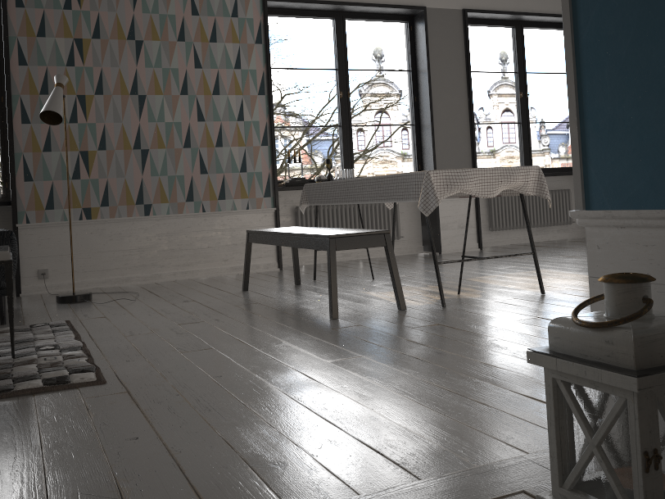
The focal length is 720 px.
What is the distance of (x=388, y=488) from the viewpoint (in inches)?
66.6

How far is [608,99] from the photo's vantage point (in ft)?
5.65

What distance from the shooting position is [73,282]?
546 cm

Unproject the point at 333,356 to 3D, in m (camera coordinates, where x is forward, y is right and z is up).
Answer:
(3.10, 0.00, -0.44)

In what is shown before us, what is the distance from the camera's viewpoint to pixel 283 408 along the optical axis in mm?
2378

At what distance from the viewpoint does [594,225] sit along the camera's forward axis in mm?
1792

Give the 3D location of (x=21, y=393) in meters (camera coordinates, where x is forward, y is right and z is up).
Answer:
(2.72, -1.15, -0.53)

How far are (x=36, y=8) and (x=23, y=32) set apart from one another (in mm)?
237

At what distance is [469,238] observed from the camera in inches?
309

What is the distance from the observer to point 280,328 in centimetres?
382

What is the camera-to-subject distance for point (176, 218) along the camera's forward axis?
21.4 ft

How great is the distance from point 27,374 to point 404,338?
5.30 feet

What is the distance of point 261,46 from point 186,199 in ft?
5.39

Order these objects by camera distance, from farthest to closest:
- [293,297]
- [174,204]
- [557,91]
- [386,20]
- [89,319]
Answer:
[557,91], [386,20], [174,204], [293,297], [89,319]

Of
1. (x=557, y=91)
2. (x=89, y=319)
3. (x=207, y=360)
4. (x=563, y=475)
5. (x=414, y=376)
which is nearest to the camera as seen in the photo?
(x=563, y=475)

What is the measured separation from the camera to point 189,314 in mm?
4492

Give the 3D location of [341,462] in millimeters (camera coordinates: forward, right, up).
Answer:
(1877, 21, -531)

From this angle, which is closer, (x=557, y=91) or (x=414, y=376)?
(x=414, y=376)

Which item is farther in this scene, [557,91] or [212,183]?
[557,91]

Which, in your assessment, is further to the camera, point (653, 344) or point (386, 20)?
point (386, 20)

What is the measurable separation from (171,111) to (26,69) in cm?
126

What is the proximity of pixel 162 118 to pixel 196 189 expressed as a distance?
714mm

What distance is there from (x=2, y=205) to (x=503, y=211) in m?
5.20
